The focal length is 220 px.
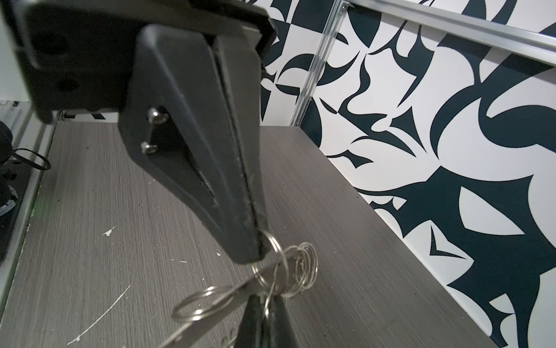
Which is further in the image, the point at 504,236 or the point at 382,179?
the point at 382,179

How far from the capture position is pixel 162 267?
1.069 ft

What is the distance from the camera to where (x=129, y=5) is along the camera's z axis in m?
0.064

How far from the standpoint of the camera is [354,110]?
70.1 cm

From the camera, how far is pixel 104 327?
9.94 inches

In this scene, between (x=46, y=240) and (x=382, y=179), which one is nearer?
(x=46, y=240)

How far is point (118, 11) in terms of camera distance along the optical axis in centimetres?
6.0

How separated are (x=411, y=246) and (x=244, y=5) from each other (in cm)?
64.5

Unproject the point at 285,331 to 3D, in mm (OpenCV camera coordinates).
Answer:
(2, 47, 69)

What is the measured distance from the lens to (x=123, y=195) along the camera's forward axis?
15.53 inches

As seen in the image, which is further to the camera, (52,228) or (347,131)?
(347,131)

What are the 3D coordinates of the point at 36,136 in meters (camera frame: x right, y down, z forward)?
(-0.500, -0.074, 0.425)

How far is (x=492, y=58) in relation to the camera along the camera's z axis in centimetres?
44.8

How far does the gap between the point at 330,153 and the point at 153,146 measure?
0.735 metres

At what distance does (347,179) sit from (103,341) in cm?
67.7

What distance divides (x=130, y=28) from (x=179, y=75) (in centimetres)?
1.8

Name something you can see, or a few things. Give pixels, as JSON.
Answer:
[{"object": "disc", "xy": [197, 315]}]

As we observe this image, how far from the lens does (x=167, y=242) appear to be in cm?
35.7
